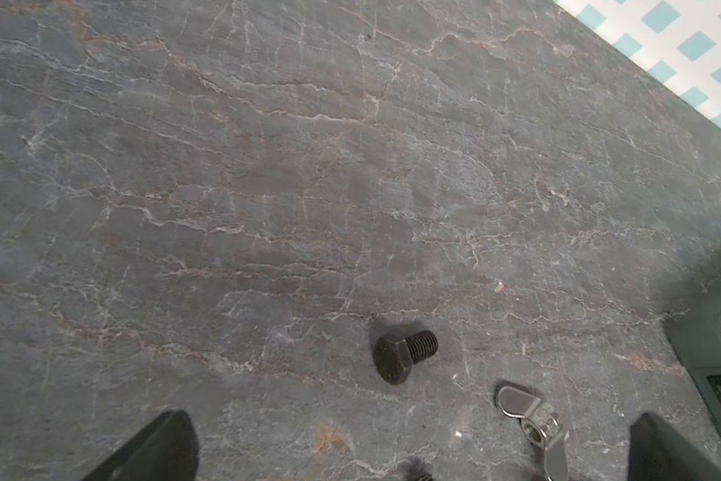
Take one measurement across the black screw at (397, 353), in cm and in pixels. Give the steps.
Actual size ≈ 3.2 cm
Edge pixels: (378, 371), (424, 331)
Size in pixels = √((424 − 378)² + (371 − 331)²) = 61 px
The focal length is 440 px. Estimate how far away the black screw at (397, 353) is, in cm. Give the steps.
Distance from the camera = focal length × actual size / size in pixels = 440 × 3.2 / 61 = 23.1 cm
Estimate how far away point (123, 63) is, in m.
0.241
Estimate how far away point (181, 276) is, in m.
0.213
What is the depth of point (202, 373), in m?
0.201
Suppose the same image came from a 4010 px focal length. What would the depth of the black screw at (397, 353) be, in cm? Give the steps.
Distance from the camera = focal length × actual size / size in pixels = 4010 × 3.2 / 61 = 210.4 cm
